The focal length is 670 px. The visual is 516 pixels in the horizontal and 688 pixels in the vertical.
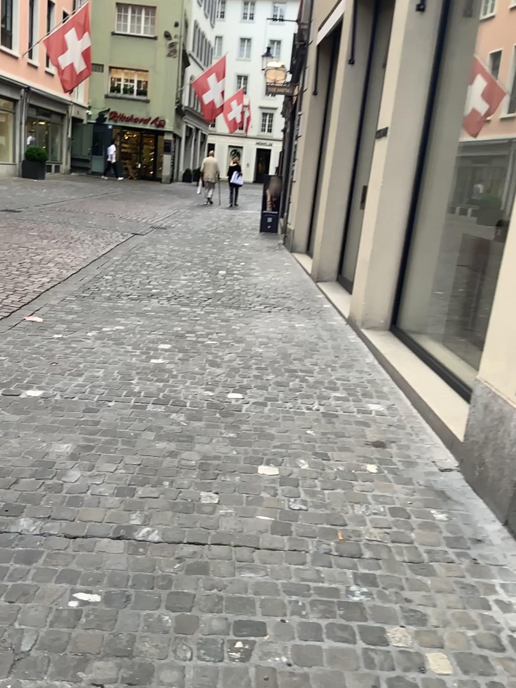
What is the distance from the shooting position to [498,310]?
298 cm

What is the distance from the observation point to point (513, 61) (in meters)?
3.03

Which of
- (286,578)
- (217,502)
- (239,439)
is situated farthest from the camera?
(239,439)

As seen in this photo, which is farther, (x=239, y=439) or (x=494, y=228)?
(x=239, y=439)

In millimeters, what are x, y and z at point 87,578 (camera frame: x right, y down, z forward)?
(-565, 778, 2202)

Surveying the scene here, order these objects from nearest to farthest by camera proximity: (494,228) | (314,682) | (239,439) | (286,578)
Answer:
(314,682)
(286,578)
(494,228)
(239,439)

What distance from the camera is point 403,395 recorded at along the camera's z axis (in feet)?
14.4

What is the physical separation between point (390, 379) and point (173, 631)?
3.01 m

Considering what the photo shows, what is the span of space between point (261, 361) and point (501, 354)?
222 centimetres

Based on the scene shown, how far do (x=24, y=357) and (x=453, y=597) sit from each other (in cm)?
327

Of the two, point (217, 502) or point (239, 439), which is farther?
point (239, 439)

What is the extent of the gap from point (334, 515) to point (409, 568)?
43cm

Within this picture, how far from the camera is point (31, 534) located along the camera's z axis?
7.97 ft

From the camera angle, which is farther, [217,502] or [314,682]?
[217,502]

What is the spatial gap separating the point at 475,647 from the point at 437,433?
158 cm

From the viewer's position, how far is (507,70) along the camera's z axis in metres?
3.05

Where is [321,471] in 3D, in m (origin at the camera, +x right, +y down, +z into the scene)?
(0.30, 0.61, 3.22)

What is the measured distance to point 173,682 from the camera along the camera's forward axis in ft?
5.91

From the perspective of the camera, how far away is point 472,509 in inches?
116

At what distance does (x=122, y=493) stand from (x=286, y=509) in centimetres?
70

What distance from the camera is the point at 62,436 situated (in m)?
3.32

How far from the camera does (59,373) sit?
426cm

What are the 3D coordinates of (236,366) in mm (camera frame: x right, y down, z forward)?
(-155, 163, 4716)
